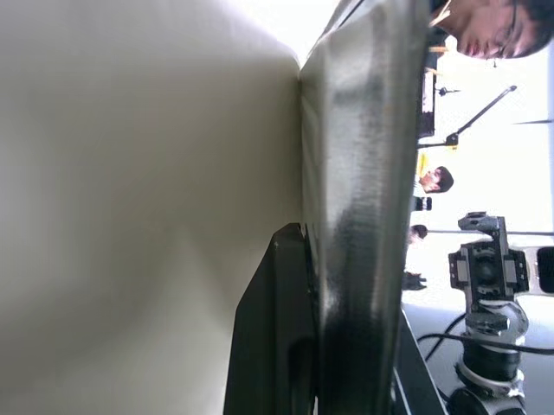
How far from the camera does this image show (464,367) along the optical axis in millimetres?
410

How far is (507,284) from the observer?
303 millimetres

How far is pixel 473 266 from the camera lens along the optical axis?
0.327 meters

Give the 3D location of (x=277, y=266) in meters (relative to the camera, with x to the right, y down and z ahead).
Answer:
(0.000, 0.012, 0.069)

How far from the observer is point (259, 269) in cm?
7.1

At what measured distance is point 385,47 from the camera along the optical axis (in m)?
0.050

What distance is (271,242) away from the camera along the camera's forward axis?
7.6 cm

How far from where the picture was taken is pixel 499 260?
1.014 ft

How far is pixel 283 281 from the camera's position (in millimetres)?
66

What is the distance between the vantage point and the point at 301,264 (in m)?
0.069

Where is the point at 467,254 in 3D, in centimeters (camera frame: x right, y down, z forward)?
(18.8, 4.5, 33.3)
